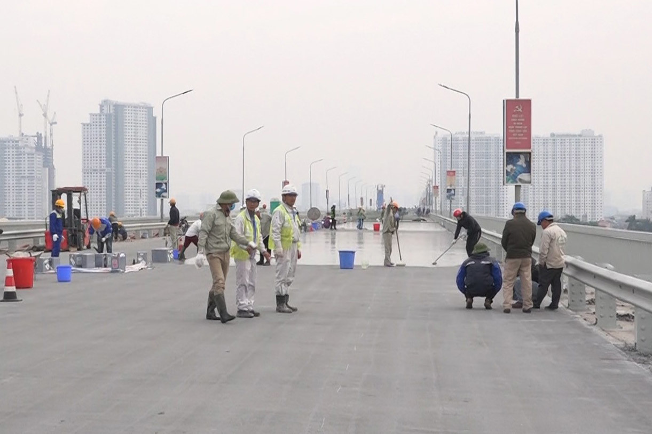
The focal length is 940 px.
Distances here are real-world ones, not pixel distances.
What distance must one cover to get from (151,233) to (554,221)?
39489 mm

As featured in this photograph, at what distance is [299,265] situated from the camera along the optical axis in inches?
989

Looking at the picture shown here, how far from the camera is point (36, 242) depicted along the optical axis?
36969 mm

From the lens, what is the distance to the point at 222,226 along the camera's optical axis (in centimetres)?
1298

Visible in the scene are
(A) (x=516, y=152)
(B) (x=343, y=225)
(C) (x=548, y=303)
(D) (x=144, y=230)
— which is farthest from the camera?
(B) (x=343, y=225)

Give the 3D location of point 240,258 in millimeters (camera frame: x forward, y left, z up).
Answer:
(13344, 1221, -588)

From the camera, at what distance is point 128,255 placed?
101 ft

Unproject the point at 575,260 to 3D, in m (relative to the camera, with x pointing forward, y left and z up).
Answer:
(14.03, -3.73, -0.65)

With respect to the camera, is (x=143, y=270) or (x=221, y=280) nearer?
(x=221, y=280)

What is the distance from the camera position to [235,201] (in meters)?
13.3

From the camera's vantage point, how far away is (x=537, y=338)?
37.2 ft

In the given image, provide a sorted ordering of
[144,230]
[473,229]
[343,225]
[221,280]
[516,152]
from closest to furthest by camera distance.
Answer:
[221,280]
[473,229]
[516,152]
[144,230]
[343,225]

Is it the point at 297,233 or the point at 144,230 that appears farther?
the point at 144,230

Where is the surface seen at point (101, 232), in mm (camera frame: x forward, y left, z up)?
(27875, 6653, -451)

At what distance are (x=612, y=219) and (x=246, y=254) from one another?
17366mm

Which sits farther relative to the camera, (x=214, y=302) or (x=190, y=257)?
(x=190, y=257)

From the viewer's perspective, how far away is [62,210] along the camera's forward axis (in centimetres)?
2838

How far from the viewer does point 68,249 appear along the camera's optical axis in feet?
108

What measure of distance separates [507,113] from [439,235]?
2618cm

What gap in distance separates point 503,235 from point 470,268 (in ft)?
2.39

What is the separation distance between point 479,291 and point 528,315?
91cm

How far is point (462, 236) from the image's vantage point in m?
27.4

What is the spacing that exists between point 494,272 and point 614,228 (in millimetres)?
5243
